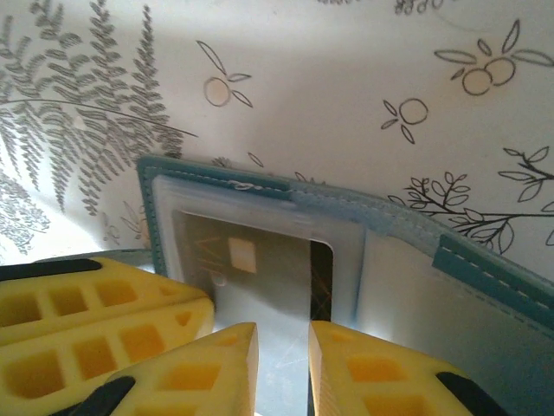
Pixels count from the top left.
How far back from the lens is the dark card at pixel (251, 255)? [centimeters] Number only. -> 10.1
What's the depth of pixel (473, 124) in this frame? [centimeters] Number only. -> 6.9
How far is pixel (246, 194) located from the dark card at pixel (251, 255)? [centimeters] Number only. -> 1.8
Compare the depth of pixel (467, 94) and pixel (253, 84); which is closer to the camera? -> pixel (467, 94)
